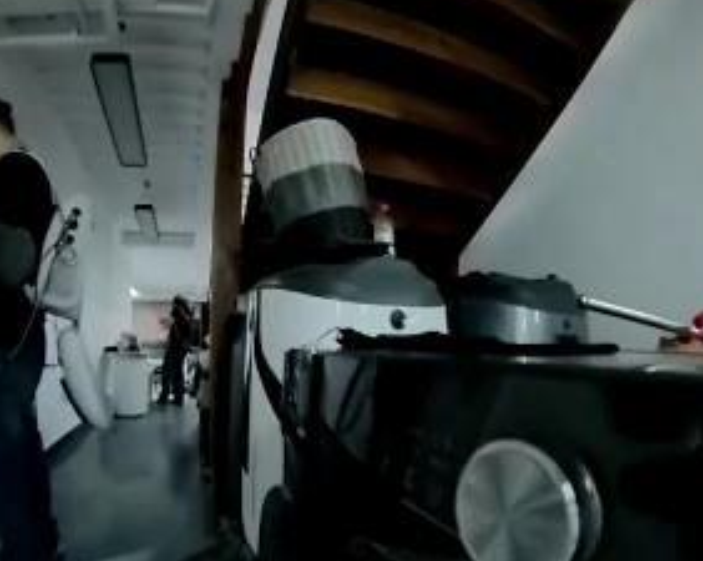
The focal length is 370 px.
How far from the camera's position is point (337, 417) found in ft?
1.089

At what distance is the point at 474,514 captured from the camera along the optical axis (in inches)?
5.99

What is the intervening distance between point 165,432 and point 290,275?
2.922 m

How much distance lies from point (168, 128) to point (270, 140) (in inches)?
81.92

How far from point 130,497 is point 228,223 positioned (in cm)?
160.8

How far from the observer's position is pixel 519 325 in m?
1.265

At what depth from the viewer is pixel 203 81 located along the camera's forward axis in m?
2.315

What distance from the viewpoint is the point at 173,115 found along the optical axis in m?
2.623

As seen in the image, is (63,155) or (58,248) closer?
(58,248)

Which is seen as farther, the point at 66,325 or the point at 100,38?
the point at 100,38

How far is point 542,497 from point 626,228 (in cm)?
168.9

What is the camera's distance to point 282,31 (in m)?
1.276

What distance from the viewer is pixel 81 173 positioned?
2.881 meters

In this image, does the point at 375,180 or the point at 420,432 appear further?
the point at 375,180

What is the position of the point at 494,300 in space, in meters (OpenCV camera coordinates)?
(0.508, 0.060, 1.326)

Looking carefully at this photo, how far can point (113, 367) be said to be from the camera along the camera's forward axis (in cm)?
354.1

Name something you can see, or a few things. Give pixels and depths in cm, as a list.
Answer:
- round brushed-metal knob (527, 512): 13.2 cm

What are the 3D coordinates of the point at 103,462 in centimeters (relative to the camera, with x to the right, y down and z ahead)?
(-171.4, 121.5, 205.1)
